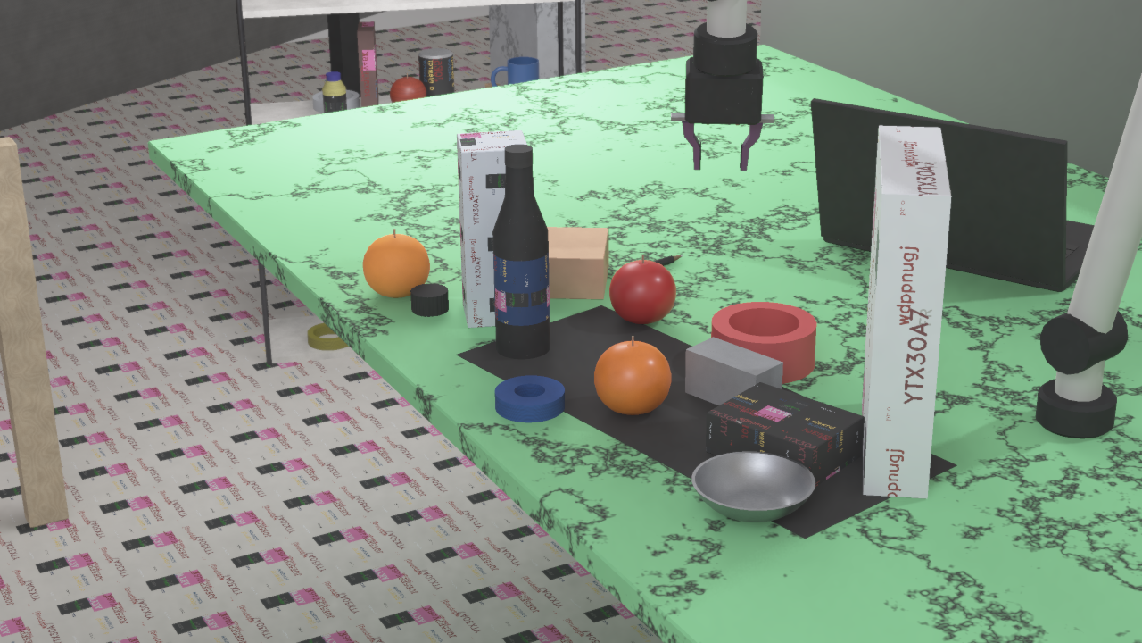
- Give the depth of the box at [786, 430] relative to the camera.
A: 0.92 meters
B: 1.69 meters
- B
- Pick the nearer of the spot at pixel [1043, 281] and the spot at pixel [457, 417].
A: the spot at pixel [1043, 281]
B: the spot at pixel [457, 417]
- B
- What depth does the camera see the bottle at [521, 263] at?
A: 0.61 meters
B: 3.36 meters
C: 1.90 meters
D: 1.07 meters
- C
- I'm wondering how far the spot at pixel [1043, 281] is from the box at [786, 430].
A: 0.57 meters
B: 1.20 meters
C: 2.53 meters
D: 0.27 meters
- A
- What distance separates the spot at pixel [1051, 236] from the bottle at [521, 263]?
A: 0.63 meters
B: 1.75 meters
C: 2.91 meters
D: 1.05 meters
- A
